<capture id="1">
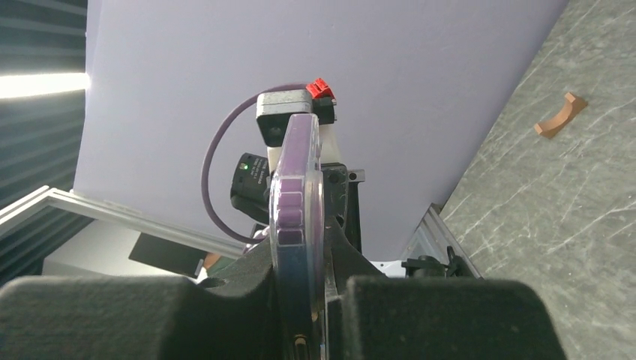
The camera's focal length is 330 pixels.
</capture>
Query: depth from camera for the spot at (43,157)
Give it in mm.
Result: 2546
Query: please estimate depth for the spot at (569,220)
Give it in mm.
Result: 481
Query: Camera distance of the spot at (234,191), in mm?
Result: 340
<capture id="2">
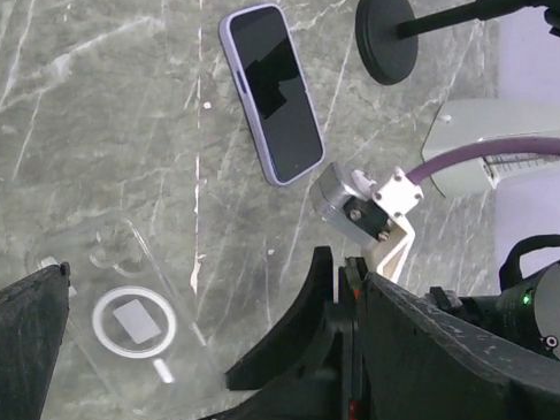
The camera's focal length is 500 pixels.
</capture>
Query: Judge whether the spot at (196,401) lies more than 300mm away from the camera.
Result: Yes.
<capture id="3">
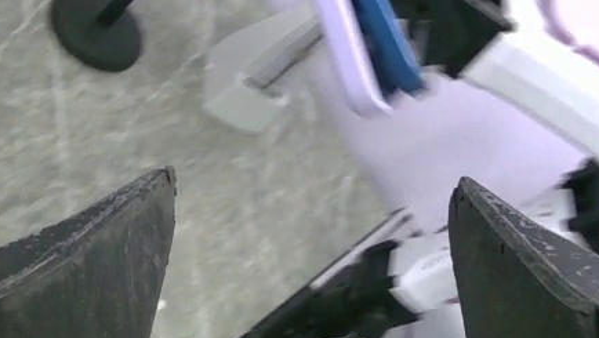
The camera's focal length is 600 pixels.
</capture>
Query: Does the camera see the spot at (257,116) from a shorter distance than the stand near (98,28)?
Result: No.
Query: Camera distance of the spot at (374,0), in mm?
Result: 194
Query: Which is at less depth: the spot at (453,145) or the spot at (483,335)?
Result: spot at (483,335)
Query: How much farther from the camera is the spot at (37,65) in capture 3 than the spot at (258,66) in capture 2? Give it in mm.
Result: 185
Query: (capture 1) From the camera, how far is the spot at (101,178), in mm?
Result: 794
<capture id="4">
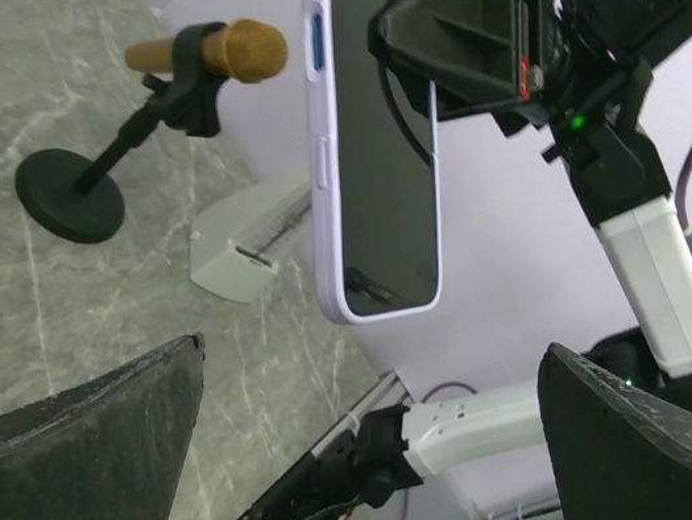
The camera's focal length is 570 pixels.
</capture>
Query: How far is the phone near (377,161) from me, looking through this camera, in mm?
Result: 216
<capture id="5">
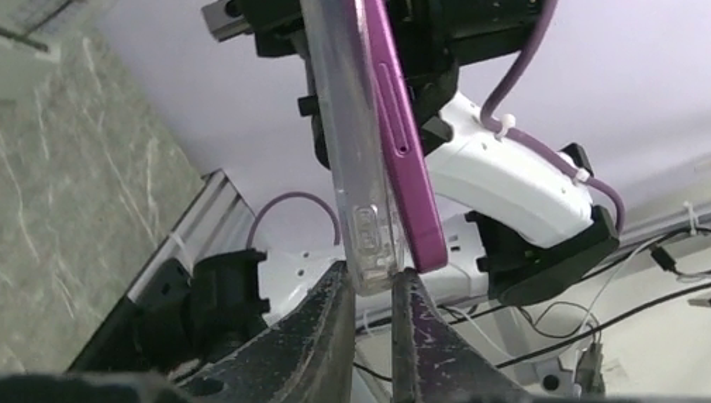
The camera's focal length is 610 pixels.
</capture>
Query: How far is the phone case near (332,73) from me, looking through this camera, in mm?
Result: 121
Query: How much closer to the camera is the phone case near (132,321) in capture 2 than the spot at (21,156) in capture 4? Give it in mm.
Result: 260
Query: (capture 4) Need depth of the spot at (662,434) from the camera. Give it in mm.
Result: 81
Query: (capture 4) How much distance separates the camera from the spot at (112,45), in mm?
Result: 820
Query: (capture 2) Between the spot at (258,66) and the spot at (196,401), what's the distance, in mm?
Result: 283
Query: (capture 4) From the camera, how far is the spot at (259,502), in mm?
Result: 599
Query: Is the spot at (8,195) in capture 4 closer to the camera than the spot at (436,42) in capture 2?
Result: Yes.
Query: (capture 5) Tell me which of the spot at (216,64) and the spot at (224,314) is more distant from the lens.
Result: spot at (216,64)
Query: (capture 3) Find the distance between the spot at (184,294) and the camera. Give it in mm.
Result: 622
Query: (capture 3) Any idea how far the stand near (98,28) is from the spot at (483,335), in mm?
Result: 636
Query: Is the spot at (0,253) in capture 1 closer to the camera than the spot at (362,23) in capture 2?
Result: No.
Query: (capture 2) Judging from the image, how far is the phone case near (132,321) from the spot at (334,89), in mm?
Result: 311
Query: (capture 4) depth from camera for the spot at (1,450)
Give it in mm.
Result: 79
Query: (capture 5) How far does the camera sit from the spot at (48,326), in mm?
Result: 516
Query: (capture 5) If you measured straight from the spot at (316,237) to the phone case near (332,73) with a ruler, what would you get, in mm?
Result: 754
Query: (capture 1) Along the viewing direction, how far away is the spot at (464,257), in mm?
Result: 668
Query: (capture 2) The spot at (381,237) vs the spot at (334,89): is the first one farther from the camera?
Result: No.
